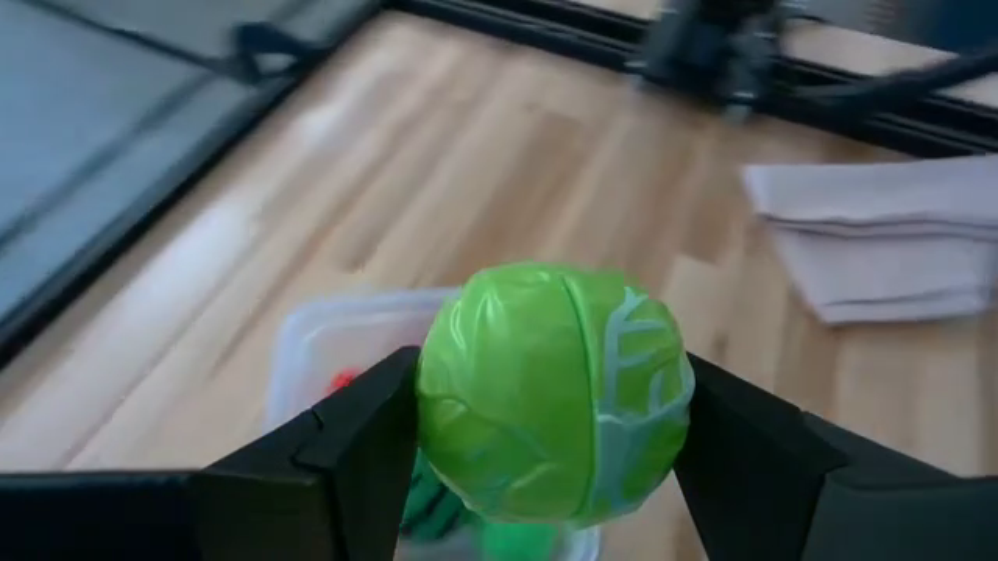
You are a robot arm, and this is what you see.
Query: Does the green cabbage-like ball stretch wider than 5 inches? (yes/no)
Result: no
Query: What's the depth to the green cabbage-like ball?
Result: 3.2 inches
